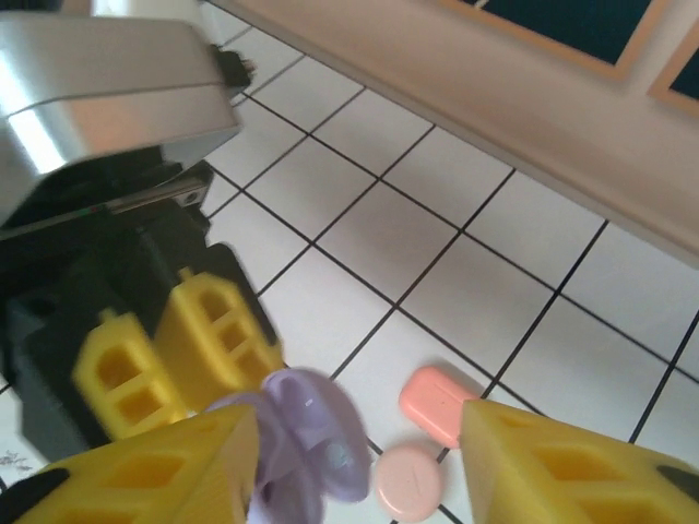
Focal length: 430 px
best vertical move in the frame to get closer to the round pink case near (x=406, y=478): down
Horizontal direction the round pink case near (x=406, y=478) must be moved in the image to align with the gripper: left.
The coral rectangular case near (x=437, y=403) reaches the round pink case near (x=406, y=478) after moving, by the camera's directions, 3 centimeters to the left, 4 centimeters down and 2 centimeters back.
